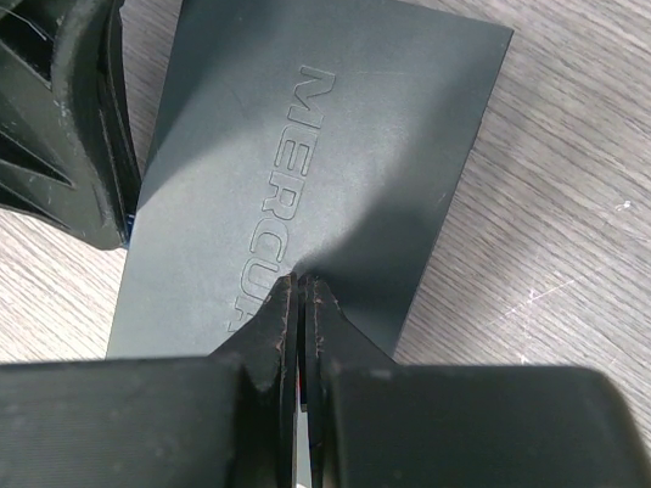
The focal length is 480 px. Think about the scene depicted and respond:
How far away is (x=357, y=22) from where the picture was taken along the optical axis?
0.135 meters

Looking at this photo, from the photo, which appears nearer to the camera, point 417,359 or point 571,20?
point 571,20

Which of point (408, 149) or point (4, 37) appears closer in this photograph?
point (4, 37)

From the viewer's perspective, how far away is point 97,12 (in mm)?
94

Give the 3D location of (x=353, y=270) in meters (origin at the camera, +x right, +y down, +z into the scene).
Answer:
(0.009, 0.008, 0.149)

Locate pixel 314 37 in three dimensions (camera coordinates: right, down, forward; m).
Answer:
(-0.003, -0.061, 0.139)

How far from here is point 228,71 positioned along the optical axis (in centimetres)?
14.6

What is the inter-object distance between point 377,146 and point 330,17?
40mm

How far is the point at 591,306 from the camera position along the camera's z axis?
159 mm

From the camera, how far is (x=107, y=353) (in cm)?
17.6

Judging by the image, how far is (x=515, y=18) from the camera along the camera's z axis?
149mm

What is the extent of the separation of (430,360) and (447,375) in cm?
14.7

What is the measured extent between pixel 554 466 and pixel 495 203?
0.139 meters

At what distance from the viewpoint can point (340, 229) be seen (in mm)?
148

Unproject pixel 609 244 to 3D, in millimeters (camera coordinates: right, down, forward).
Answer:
(91, 0, 155)

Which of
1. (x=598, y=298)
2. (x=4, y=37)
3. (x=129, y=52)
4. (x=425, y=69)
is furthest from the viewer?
(x=129, y=52)

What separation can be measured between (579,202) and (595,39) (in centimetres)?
5.0

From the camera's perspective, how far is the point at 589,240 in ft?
0.511

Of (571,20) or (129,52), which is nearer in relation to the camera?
(571,20)

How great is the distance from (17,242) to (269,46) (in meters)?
0.152

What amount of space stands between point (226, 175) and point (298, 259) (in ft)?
0.117

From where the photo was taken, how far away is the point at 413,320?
0.570 feet

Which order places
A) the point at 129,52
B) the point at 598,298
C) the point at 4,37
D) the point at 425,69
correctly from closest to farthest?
the point at 4,37 < the point at 425,69 < the point at 598,298 < the point at 129,52
